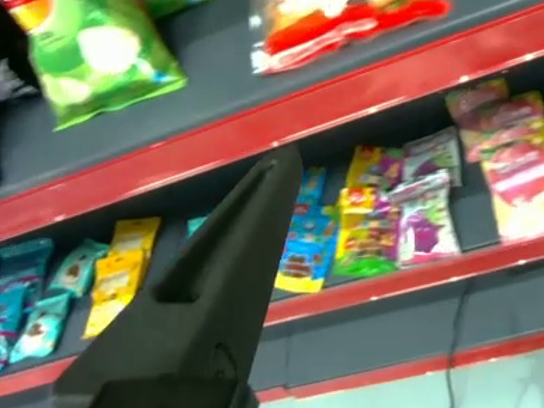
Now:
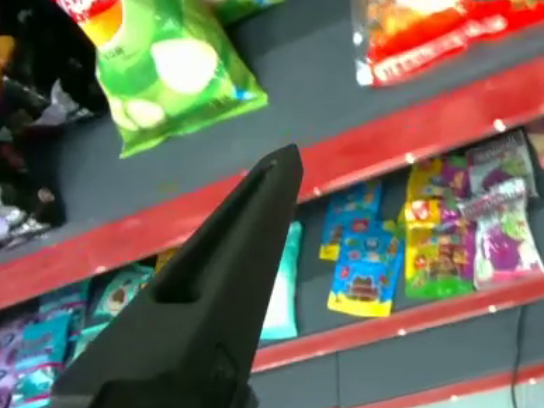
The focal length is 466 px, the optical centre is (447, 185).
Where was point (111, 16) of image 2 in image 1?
[40, 4]
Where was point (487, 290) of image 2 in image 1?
[409, 270]
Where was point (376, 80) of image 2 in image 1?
[269, 68]
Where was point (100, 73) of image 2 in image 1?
[34, 54]
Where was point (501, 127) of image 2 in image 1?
[373, 110]
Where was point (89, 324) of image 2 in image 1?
[44, 296]
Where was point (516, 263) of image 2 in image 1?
[435, 246]
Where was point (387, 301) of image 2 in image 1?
[319, 278]
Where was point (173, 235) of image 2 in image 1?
[96, 200]
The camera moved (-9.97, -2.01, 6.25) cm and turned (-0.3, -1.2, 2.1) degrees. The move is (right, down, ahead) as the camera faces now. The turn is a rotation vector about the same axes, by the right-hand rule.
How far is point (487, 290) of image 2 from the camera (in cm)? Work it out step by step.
Same point in image 1: (409, 270)
Lens distortion: small
With the camera's turn undone = (409, 270) rotated by (0.3, 1.2, -2.1) degrees = (422, 269)
Disparity in x = 422 - 487 = -65 px
Pixels from centre = 422 - 447 = -25 px
Depth = (focal length · move right - pixels from centre · move ahead) / disparity = (466 · (-9.97) - (-25) · 6.25) / (-65) = (-4646.02 - (-156.25)) / (-65) = -4489.77 / (-65) = 69.1 cm
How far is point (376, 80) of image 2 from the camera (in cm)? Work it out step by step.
Same point in image 1: (269, 68)
Lens distortion: small
With the camera's turn undone = (269, 68) rotated by (0.3, 1.2, -2.1) degrees = (276, 73)
Disparity in x = 276 - 376 = -100 px
Pixels from centre = 276 - 447 = -171 px
Depth = (focal length · move right - pixels from centre · move ahead) / disparity = (466 · (-9.97) - (-171) · 6.25) / (-100) = (-4646.02 - (-1068.75)) / (-100) = -3577.27 / (-100) = 35.8 cm
